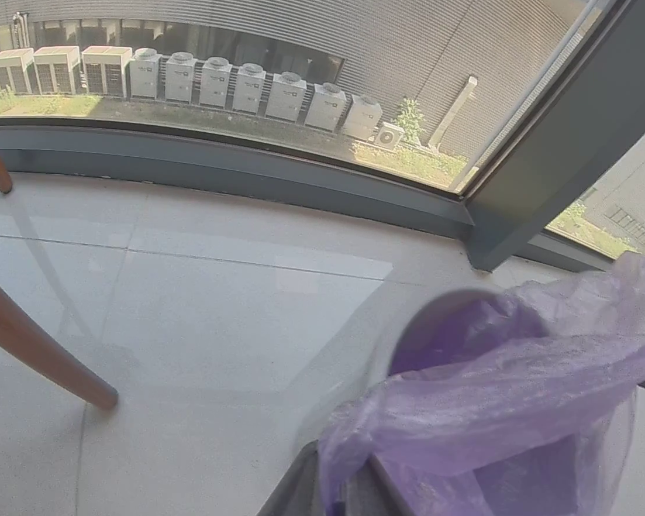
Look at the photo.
Operator: What's the camera's distance to the point at (55, 248)? In mm, please. Tell me briefly.
Robot: Somewhere near 345 mm.
Operator: What's the camera's distance to the point at (210, 430)? In mm, please. Tell me briefly.
Robot: Somewhere near 290 mm.
Operator: What's the camera's distance to the point at (408, 147)? In mm, please. Tell me briefly.
Robot: Somewhere near 576 mm.
